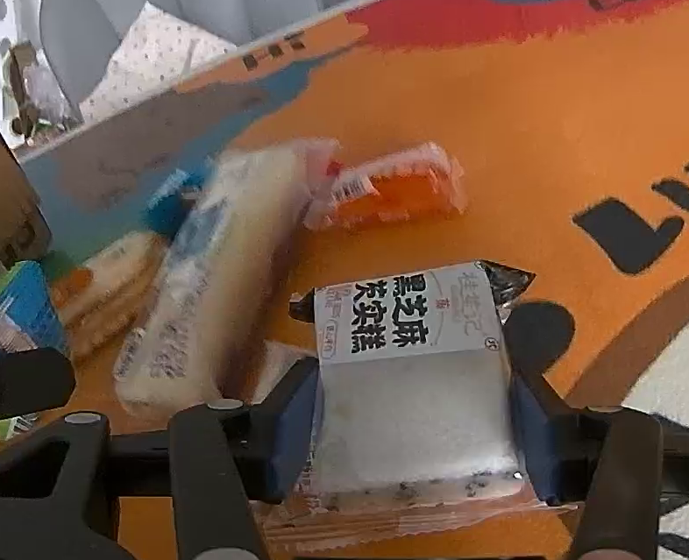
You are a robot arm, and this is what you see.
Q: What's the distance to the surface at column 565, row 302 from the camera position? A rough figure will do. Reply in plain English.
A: I'd say 21 cm.
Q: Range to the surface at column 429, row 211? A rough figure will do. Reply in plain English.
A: It's roughly 26 cm from the lens.
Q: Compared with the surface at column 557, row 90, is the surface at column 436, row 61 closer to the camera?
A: No
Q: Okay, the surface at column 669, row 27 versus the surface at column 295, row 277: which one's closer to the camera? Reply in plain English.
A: It looks like the surface at column 295, row 277 is nearer.
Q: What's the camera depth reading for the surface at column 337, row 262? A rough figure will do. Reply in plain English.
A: Depth: 27 cm.
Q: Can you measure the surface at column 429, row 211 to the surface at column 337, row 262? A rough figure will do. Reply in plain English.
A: Approximately 4 cm.
